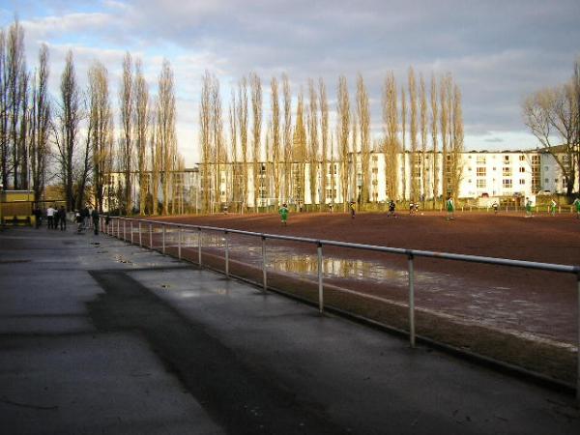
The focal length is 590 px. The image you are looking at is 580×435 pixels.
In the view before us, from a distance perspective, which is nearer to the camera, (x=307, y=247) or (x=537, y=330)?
(x=537, y=330)

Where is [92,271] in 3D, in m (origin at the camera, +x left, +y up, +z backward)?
(4.47, -1.21, -13.27)

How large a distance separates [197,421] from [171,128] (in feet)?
221

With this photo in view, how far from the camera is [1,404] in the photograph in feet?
13.7

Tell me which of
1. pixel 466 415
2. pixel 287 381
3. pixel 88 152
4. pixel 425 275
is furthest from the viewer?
pixel 88 152

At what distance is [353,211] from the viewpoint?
4606 cm

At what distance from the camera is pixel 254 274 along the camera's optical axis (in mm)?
12312

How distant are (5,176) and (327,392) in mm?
51875

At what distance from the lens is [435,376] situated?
488 centimetres

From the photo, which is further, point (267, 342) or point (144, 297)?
point (144, 297)

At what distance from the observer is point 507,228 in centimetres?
3112

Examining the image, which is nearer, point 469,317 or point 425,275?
point 469,317

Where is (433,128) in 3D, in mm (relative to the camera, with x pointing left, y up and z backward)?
(-17862, 11126, -73062)

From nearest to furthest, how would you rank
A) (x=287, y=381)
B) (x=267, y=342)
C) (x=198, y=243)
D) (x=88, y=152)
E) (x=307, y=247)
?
(x=287, y=381) < (x=267, y=342) < (x=198, y=243) < (x=307, y=247) < (x=88, y=152)

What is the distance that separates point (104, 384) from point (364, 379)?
2094 mm

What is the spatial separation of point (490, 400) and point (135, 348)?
3.44 meters

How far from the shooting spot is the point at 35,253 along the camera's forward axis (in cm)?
1859

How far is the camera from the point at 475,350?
5691mm

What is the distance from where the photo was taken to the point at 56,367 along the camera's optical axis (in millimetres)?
5152

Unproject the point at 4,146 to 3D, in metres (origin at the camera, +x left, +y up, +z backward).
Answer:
(23.12, 5.75, -47.53)

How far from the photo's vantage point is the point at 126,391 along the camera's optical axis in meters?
4.49

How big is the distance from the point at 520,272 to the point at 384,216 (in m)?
45.7

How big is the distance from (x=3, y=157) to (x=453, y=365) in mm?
50393
